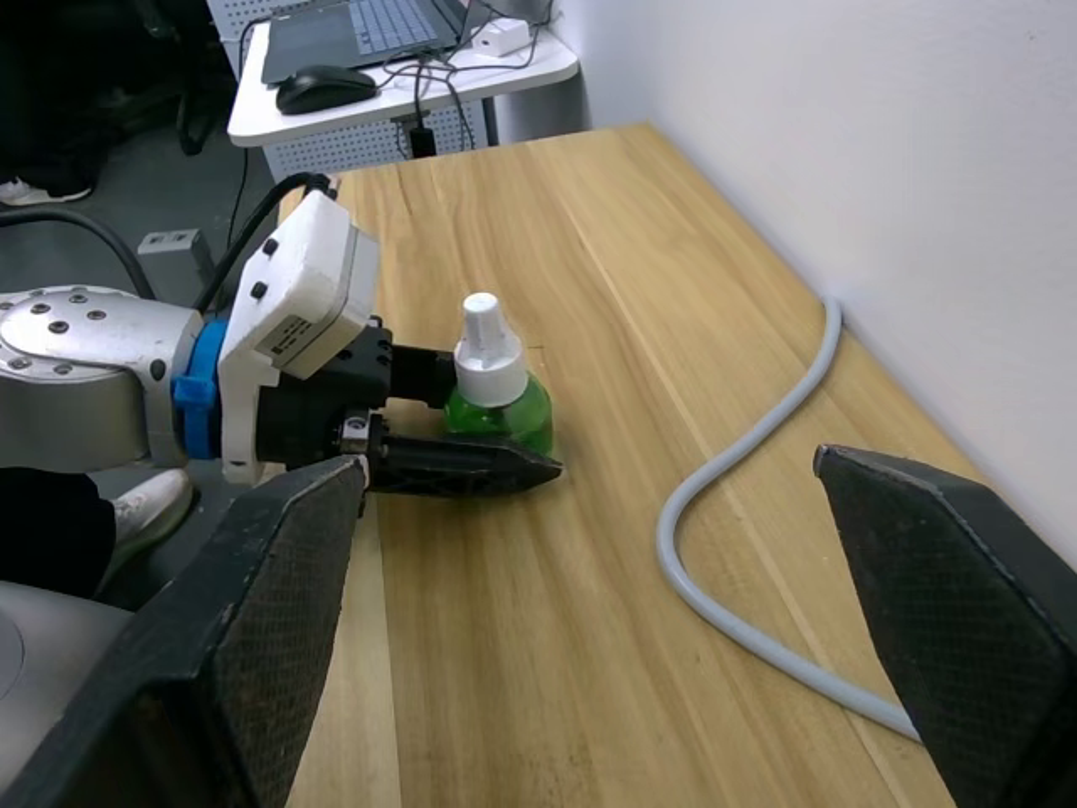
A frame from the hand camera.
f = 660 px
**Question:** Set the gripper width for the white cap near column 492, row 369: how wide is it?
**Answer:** 2.9 centimeters.

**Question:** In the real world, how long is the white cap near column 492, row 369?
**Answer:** 4.8 centimeters.

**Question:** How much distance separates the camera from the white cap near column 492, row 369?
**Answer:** 27.8 centimeters.

